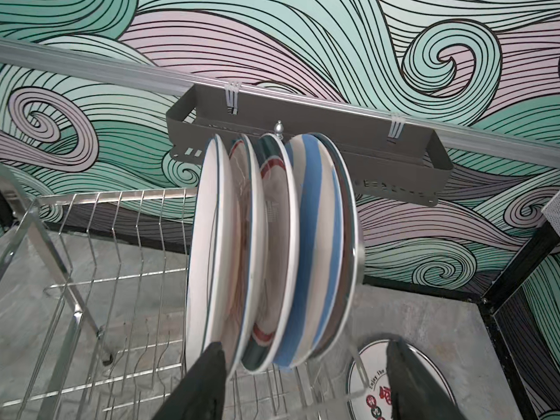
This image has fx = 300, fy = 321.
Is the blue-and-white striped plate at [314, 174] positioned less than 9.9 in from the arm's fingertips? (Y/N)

Y

